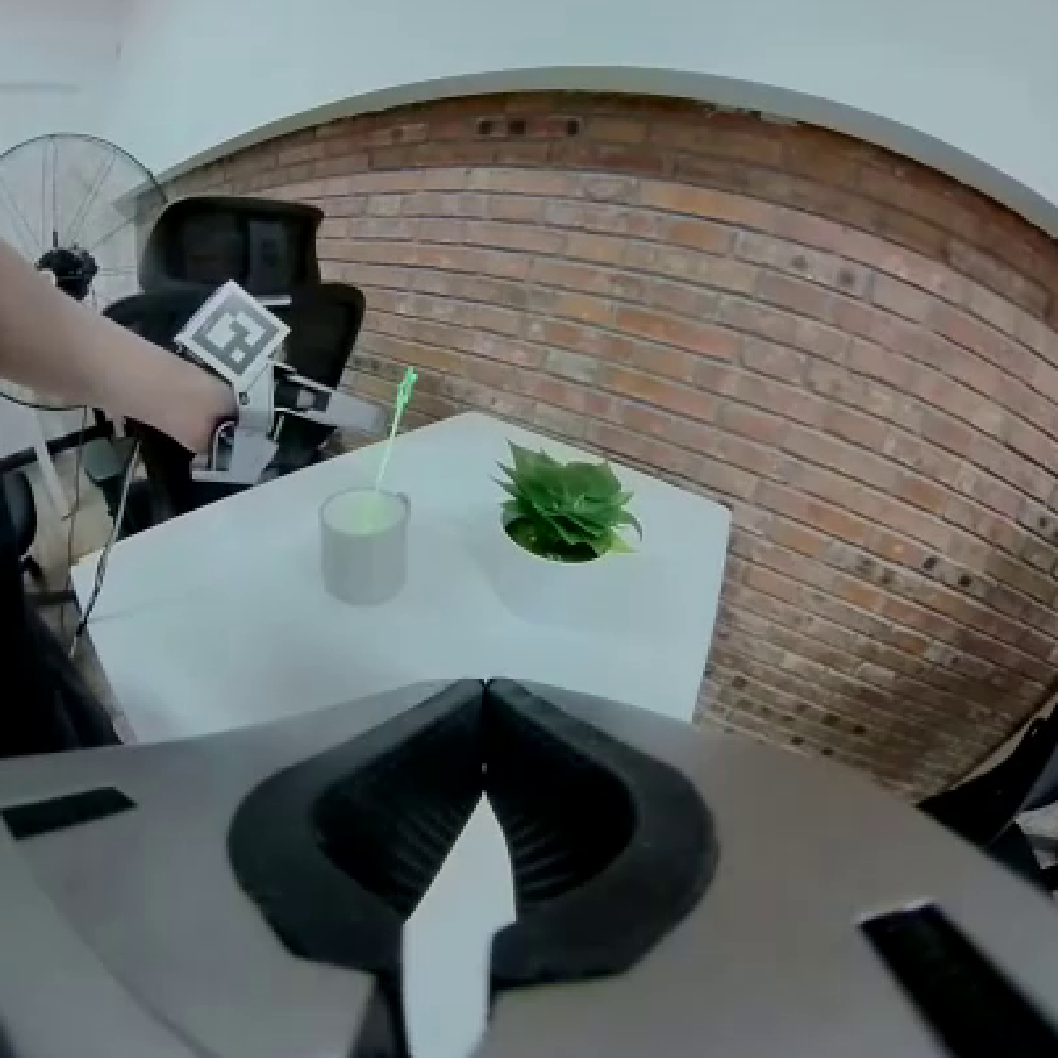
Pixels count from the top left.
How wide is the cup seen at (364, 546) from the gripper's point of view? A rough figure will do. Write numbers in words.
Eight centimetres
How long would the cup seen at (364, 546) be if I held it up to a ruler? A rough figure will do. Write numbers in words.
Twelve centimetres
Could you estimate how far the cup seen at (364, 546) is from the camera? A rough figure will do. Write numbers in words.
Thirty-five centimetres
